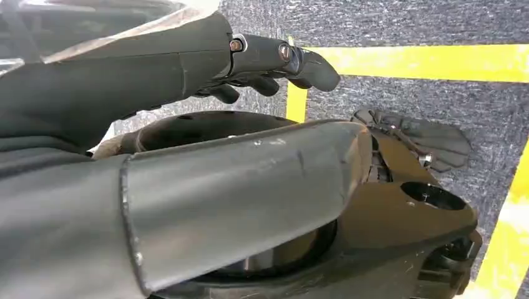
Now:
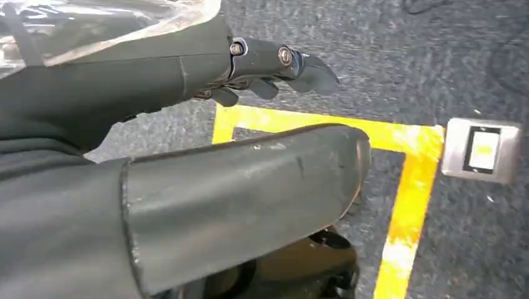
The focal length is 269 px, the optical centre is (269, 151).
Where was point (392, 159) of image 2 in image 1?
[522, 95]
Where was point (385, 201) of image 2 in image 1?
[508, 150]
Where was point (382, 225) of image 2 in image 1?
[500, 180]
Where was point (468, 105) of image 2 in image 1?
out of view
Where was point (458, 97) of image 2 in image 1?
out of view
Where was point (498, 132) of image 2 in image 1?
out of view
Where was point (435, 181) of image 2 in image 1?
out of view
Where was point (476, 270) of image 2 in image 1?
out of view
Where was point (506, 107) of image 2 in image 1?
out of view
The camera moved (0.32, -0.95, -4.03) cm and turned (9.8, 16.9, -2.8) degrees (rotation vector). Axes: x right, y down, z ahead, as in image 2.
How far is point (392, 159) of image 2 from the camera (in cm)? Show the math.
Match in image 1: (522, 95)
Lens distortion: small
With the camera's turn undone = (522, 95) rotated by (-9.8, -16.9, 2.8) degrees = (401, 156)
Parallax in x = 401 - 392 = 9 px, too small to triangulate
Depth ≈ 57.5 cm
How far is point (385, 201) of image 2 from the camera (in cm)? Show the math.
Match in image 1: (508, 150)
Lens distortion: small
With the camera's turn undone = (508, 150) rotated by (-9.8, -16.9, 2.8) degrees = (394, 201)
Parallax in x = 394 - 385 = 9 px, too small to triangulate
Depth ≈ 58.2 cm
